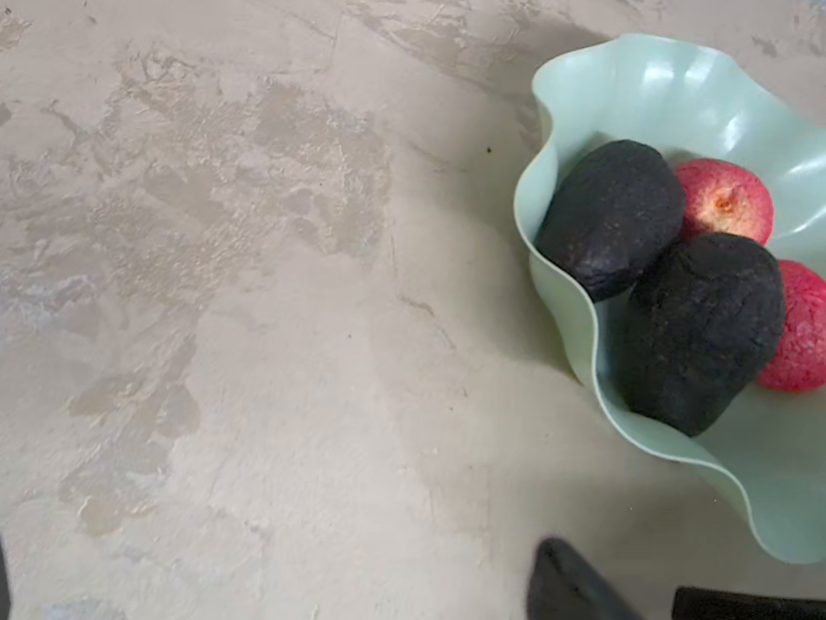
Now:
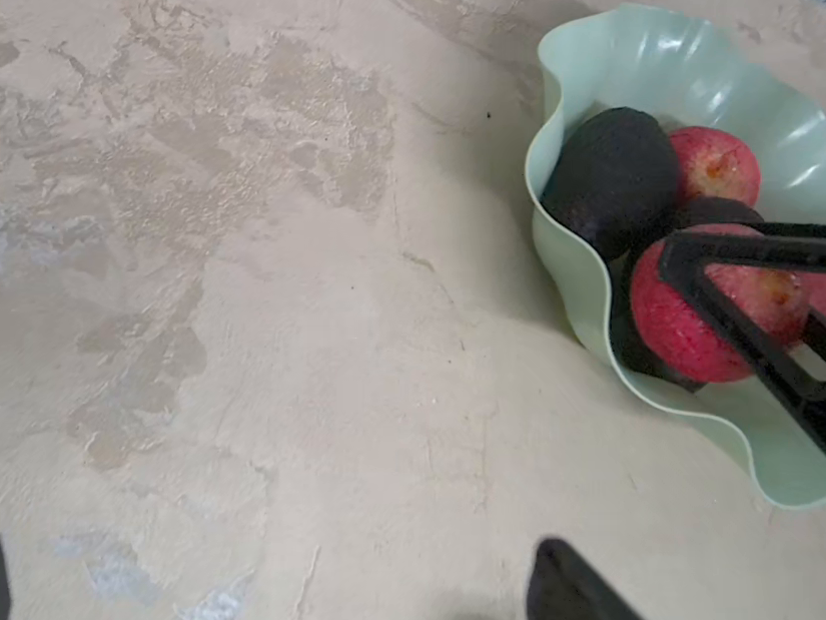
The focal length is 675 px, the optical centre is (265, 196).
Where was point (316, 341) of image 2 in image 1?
[312, 393]
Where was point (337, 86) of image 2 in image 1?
[332, 129]
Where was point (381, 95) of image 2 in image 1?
[377, 136]
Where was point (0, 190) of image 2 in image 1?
out of view
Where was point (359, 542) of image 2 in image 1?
[359, 601]
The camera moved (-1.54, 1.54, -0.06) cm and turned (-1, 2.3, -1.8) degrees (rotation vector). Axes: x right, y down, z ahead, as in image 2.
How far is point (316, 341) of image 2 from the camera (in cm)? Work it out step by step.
Match in image 1: (312, 393)
Lens distortion: small, but non-square pixels can throw off triangulation
Depth by eye: about 28.5 cm
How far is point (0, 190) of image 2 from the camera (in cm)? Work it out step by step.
Match in image 1: out of view, so can't triangulate
Depth by eye: about 26.3 cm
